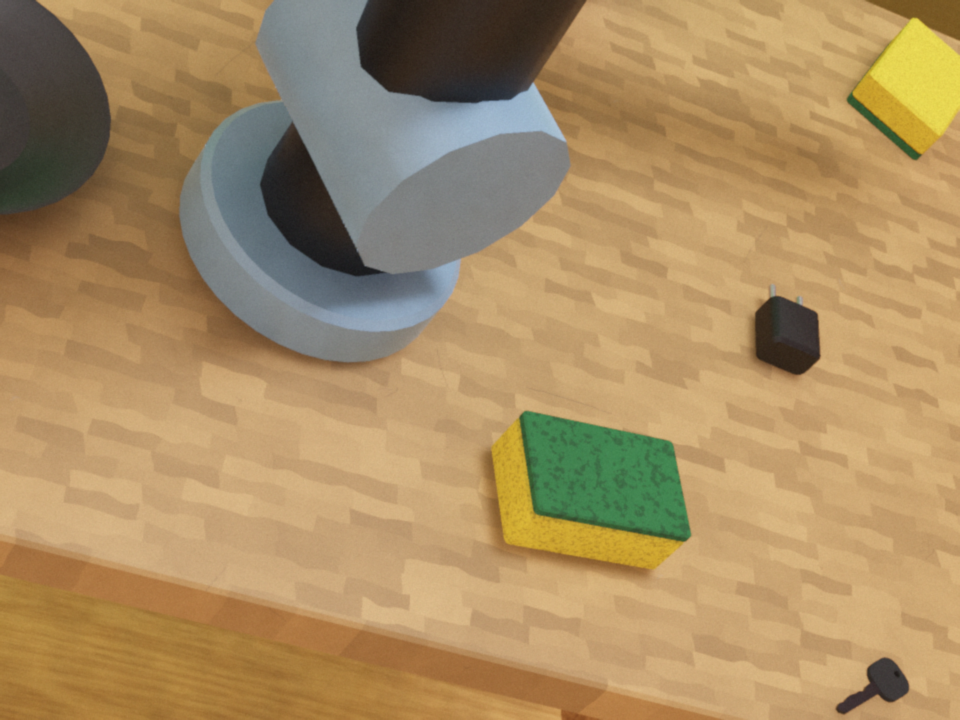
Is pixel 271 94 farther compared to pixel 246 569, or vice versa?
pixel 271 94

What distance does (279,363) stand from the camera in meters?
0.98

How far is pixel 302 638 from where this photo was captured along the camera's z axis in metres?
0.93

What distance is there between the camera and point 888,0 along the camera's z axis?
2583mm

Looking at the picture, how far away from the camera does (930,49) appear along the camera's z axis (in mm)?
1393

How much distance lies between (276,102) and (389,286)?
117 millimetres

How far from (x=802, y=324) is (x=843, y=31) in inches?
12.91

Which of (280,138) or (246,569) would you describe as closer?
(246,569)

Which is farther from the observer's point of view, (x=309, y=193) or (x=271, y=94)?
(x=271, y=94)

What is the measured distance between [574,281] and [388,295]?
0.16 meters

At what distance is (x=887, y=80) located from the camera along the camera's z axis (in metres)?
1.34

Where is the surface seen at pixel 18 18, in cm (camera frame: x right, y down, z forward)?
(-22.8, -16.8, 100.6)

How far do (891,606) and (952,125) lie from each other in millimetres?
439

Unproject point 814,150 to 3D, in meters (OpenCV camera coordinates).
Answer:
(0.215, -0.134, 1.310)

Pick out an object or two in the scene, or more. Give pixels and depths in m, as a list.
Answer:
- sponge [589, 491]: 0.989 m
- charger [787, 334]: 1.151 m

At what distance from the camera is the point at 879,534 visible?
113.0cm

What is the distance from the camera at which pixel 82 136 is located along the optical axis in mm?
983

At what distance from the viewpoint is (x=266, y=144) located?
101.5 centimetres
